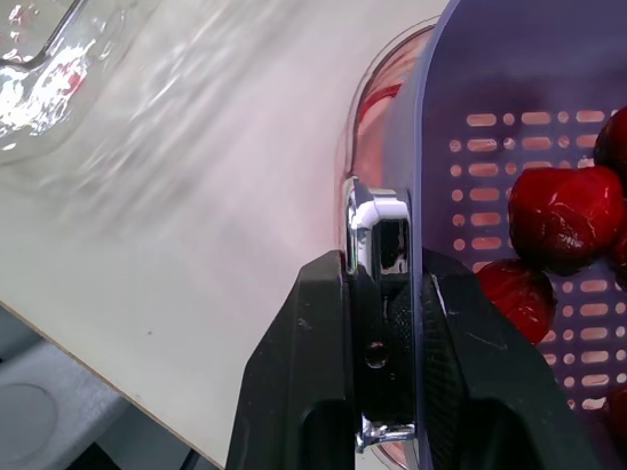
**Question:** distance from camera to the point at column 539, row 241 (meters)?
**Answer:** 0.118

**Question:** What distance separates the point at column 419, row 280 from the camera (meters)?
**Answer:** 0.077

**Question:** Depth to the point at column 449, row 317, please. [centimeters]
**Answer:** 6.8

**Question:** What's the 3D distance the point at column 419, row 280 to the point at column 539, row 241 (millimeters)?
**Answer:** 59

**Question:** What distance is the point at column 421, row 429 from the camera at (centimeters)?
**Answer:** 7.4

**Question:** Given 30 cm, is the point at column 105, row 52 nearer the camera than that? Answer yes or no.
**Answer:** Yes.

